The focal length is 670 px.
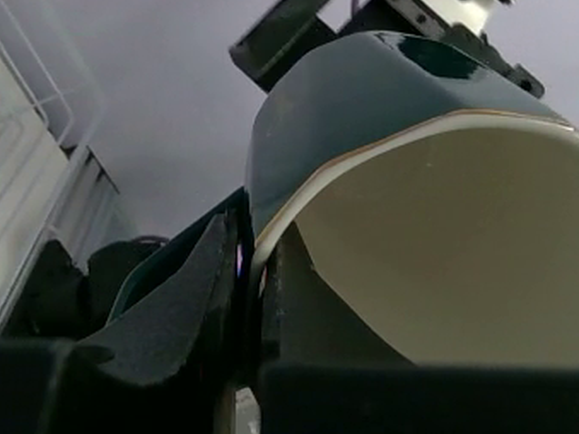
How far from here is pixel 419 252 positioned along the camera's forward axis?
18.7 centimetres

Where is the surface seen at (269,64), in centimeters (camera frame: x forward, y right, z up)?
(33.9, -1.1, 7.9)

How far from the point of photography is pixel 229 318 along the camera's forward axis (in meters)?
0.089

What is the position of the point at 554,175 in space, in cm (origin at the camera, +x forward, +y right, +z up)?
(15.0, 6.0, 1.0)

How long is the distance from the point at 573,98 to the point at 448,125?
0.904 m

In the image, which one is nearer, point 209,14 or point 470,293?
point 470,293

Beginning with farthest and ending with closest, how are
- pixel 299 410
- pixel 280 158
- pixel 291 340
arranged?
pixel 280 158 → pixel 291 340 → pixel 299 410

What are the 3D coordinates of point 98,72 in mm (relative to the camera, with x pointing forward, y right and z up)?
(840, -245, 185)

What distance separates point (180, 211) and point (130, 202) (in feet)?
0.236

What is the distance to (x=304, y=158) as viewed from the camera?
12.3cm

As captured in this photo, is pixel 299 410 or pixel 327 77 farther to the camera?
pixel 327 77

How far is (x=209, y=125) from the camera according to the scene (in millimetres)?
897

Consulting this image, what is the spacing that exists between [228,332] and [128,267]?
57.6 centimetres

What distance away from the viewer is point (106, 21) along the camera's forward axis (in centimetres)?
79.9

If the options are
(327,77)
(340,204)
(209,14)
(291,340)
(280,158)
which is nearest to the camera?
(291,340)

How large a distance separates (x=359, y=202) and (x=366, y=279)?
2.1 cm

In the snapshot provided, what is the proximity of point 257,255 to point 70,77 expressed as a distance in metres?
0.796

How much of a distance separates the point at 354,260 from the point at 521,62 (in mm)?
793

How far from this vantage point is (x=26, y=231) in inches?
28.86

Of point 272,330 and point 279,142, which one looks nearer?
point 272,330

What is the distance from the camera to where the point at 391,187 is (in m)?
0.188

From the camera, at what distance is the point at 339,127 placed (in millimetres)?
129

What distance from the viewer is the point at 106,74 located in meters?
0.841
